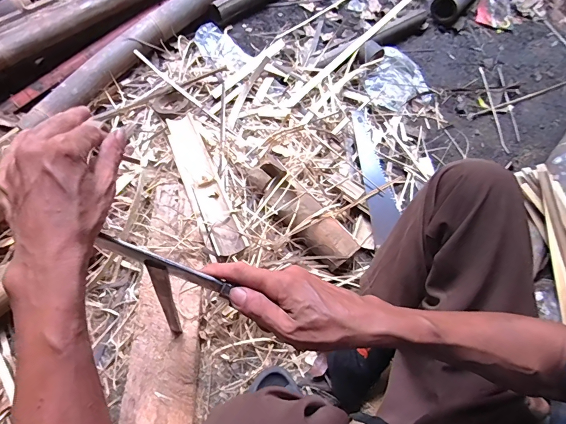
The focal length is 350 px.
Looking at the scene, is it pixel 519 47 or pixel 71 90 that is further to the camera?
pixel 519 47

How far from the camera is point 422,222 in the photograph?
503 millimetres

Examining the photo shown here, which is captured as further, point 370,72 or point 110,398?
point 370,72

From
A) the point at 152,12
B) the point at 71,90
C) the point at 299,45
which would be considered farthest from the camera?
the point at 299,45

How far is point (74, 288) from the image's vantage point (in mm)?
255

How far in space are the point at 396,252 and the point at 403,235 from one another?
1.08 inches

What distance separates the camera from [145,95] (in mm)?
941

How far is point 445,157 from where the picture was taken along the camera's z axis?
0.92 meters

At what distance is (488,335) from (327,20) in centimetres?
108.5

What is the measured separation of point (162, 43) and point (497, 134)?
3.108 feet

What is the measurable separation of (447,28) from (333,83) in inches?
19.76

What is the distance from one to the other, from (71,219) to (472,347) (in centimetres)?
35.8

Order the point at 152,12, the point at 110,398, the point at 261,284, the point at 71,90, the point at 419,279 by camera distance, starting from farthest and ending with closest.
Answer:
the point at 152,12 > the point at 71,90 > the point at 110,398 > the point at 419,279 > the point at 261,284

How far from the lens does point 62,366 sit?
9.39 inches

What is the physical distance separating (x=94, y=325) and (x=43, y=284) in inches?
21.31

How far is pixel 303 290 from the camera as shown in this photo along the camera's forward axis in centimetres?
31.4

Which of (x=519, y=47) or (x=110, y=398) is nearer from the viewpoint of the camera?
(x=110, y=398)

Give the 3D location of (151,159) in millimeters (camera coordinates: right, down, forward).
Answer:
(-316, -125, 849)

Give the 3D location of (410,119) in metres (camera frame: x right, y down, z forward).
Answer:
(0.357, -0.259, 0.989)

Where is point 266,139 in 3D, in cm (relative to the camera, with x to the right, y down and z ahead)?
(-4.2, -18.1, 87.9)

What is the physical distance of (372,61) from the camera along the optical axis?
981 millimetres

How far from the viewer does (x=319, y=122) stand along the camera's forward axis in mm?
897

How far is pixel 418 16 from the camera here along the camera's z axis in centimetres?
110.7
